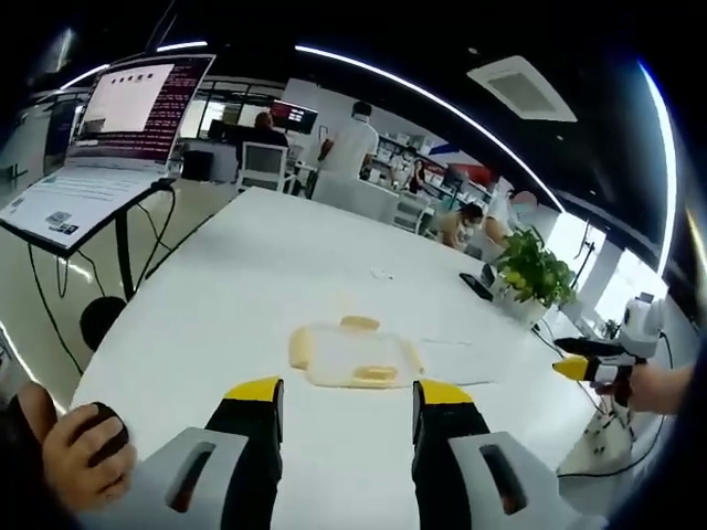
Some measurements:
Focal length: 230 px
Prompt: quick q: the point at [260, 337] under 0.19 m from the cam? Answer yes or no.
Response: no

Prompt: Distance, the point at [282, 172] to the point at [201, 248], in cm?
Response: 191.4 cm

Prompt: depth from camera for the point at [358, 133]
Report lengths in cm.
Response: 216.3 cm

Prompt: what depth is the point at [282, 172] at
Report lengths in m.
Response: 2.051 m

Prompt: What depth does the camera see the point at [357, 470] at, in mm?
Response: 175 mm

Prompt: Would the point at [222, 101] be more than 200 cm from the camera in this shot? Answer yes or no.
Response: yes

